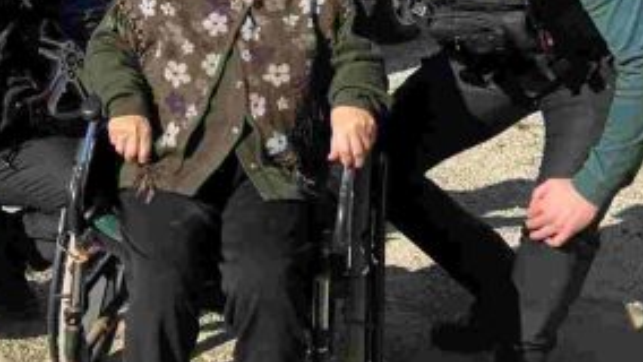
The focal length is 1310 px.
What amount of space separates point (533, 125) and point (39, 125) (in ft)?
10.5

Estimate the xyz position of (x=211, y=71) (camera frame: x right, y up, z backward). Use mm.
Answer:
(-239, 239, -2840)

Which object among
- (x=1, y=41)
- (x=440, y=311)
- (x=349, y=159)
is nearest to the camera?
(x=349, y=159)

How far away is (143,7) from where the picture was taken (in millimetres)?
2886

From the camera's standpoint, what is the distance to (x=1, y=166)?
3.44 meters

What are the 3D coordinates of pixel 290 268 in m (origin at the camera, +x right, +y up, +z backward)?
(-0.07, -0.18, -2.79)

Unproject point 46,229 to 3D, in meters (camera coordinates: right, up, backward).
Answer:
(-0.75, -0.13, -3.51)

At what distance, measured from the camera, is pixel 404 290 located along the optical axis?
4.29m

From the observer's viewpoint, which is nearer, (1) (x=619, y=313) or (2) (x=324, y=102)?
(2) (x=324, y=102)

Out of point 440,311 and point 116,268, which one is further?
point 440,311

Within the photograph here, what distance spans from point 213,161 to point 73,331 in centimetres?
48

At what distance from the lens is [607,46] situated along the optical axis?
3.17 m

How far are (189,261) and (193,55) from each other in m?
0.45

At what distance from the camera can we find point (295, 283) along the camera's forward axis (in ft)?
9.17

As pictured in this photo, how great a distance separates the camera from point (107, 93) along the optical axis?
2.82 m

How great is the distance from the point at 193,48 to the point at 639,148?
1.04 m

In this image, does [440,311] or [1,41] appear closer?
[1,41]

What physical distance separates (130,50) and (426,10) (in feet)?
2.77

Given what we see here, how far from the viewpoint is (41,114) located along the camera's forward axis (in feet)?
11.3

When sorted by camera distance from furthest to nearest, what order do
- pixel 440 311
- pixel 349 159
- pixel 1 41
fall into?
pixel 440 311 → pixel 1 41 → pixel 349 159

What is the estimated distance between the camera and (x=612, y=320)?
417cm

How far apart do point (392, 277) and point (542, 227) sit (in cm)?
125

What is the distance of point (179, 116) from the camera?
2.85 meters
